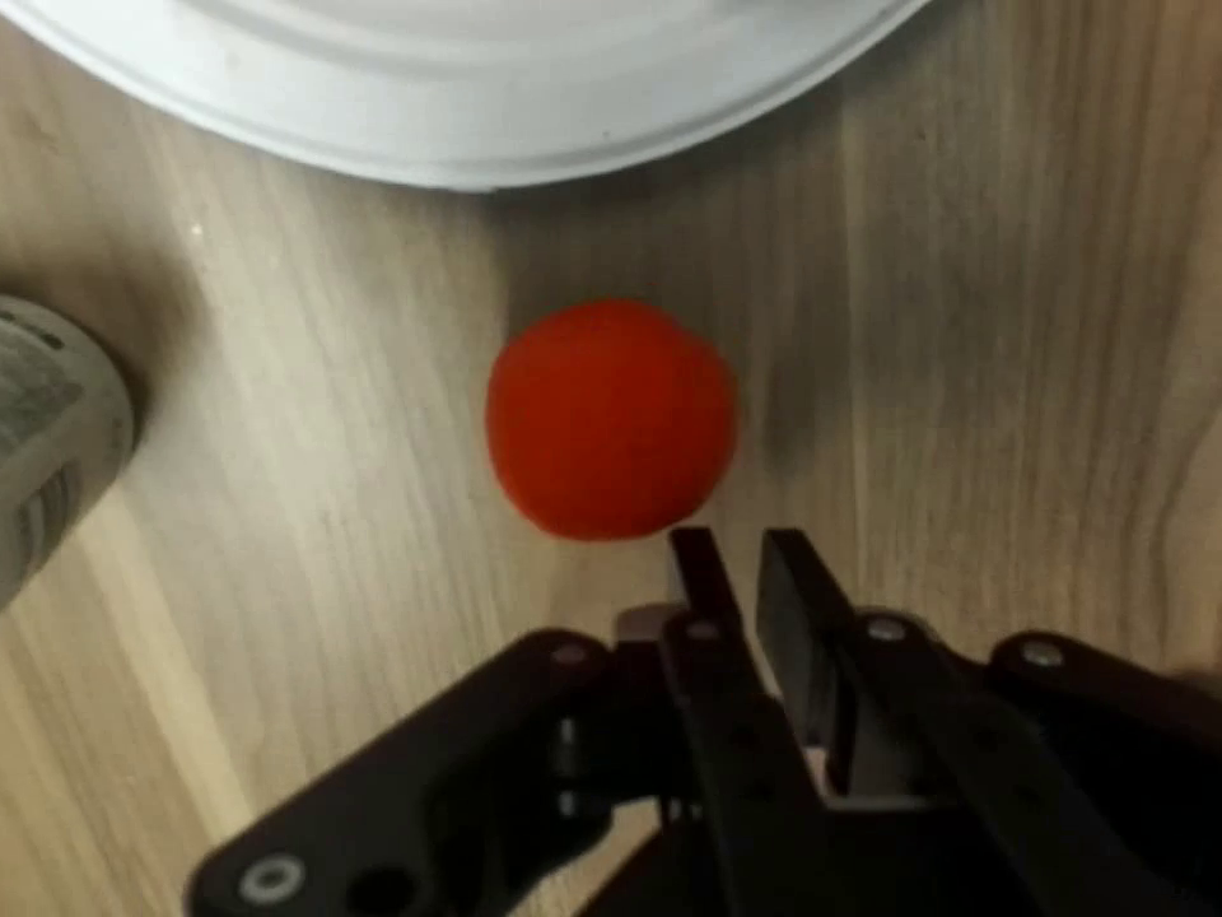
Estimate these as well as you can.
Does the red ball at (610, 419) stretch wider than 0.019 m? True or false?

true

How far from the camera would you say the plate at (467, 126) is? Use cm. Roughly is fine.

15 cm

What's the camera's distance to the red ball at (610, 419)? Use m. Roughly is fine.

0.15 m

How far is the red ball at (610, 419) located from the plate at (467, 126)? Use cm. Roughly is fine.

5 cm

